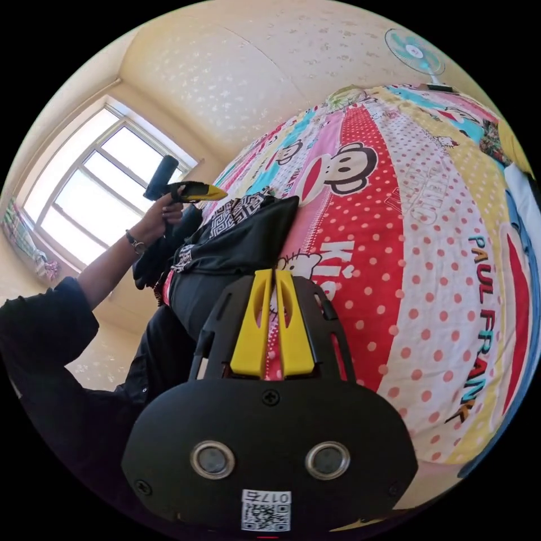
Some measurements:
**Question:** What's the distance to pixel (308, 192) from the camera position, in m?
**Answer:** Approximately 0.247 m.

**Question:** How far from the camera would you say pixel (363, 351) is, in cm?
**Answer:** Approximately 9.6 cm.

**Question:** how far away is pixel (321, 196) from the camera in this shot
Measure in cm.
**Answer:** Approximately 21.8 cm.

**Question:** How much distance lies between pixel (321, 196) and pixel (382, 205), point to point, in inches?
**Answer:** Approximately 3.9 in.

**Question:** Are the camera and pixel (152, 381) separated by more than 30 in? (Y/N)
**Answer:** N.

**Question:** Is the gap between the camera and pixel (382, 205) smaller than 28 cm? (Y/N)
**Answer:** Y.

